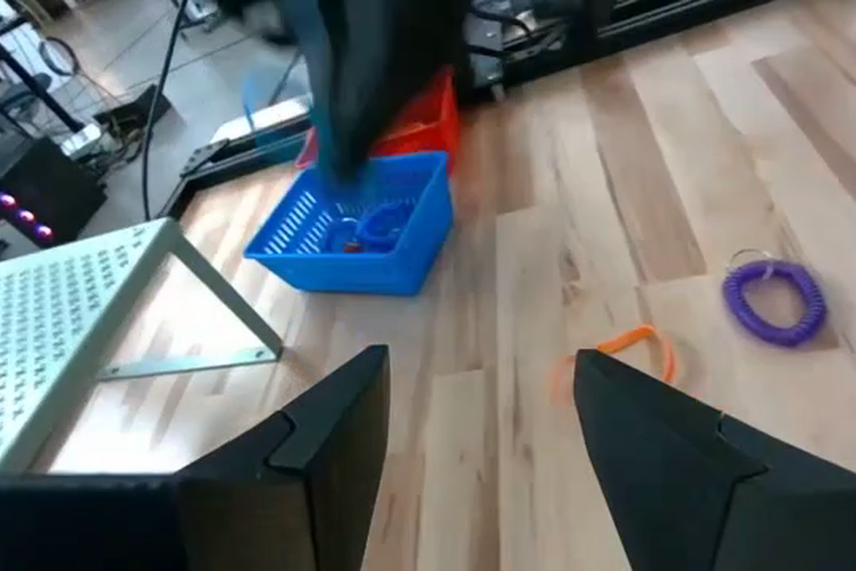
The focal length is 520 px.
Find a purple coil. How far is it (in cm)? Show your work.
Position in the image: (793, 335)
Opposite edges: (742, 265), (813, 336)
Apparent span = √((813 − 742)² + (336 − 265)²) = 100 px
True span ≈ 5.2 cm
Distance = focal length × true span ÷ apparent span = 520 × 5.2 ÷ 100 = 27.0 cm
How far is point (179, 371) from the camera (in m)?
0.44
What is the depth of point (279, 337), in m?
0.42
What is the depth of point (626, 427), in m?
0.08
